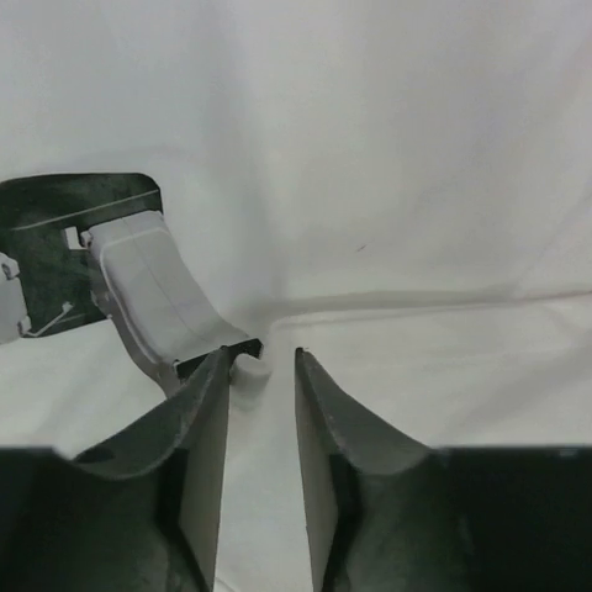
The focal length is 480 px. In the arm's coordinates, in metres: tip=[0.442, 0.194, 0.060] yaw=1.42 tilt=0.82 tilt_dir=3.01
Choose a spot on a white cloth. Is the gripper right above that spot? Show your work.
White cloth: at (347, 153)
Going straight down, the gripper lands at: (262, 347)
Error right in the image ≈ 0.032 m
Error up in the image ≈ 0.074 m
Image right, in the arm's axes = (cos(yaw), sin(yaw)) = (cos(1.42), sin(1.42)) = (0.150, 0.989)
Image up, in the arm's axes = (-sin(yaw), cos(yaw)) = (-0.989, 0.150)
Move = error right * image right + error up * image up = 0.032 * (0.150, 0.989) + 0.074 * (-0.989, 0.150) = (-0.068, 0.043) m
New position = tip + move = (0.442, 0.194) + (-0.068, 0.043) = (0.374, 0.237) m
Length of the move = sqrt((-0.068)^2 + 0.043^2) = 0.080 m
Lined up (within 0.02 m)? 0.080 >= 0.02, so no
